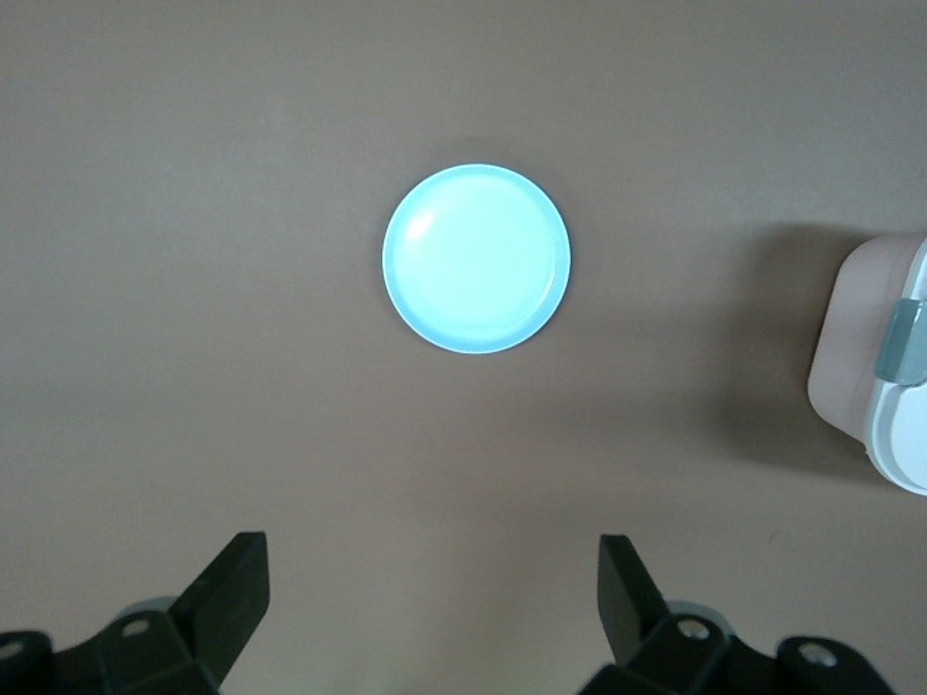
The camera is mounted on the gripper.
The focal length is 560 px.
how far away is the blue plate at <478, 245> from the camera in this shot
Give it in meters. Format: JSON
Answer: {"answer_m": 0.568}
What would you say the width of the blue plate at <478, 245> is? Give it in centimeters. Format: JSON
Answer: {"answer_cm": 18.6}
